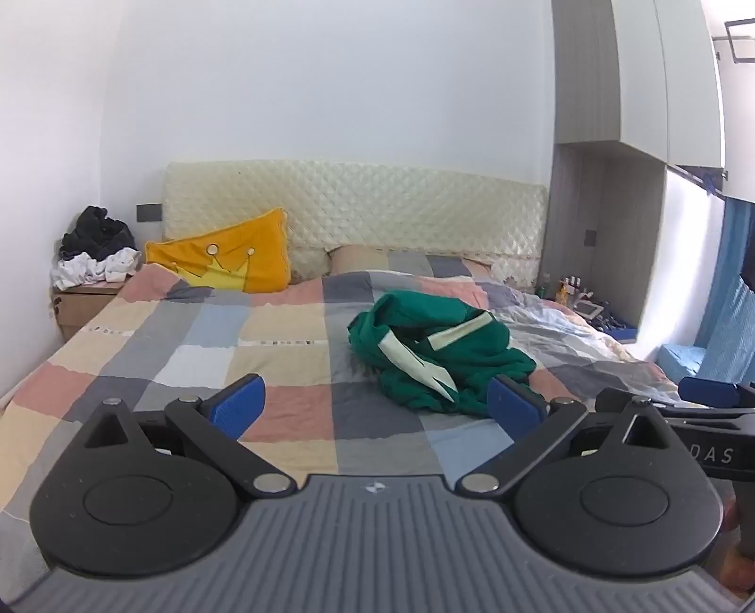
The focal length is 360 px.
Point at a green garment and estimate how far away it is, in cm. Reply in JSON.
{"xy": [439, 350], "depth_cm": 73.2}
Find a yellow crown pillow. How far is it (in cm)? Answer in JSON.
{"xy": [245, 256], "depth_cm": 133.1}
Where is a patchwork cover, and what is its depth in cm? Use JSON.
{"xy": [166, 339], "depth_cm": 86.1}
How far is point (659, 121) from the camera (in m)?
1.052
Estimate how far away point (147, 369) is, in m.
0.700
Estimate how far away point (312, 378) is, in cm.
76.4
